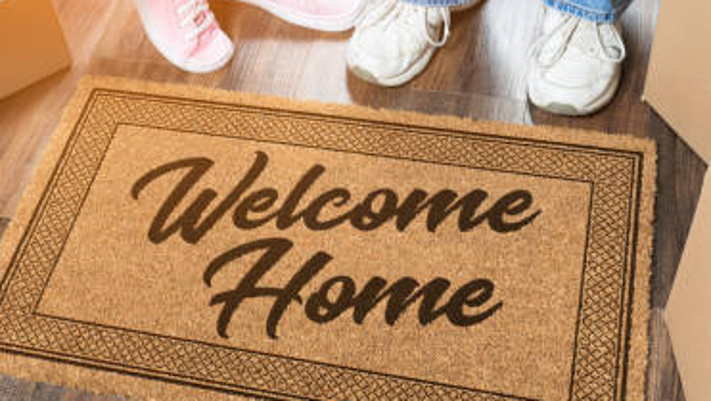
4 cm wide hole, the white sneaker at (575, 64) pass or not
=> No.
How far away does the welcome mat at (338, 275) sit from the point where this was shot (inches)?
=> 55.7
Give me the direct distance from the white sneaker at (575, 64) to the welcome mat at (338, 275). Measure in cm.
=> 36.1
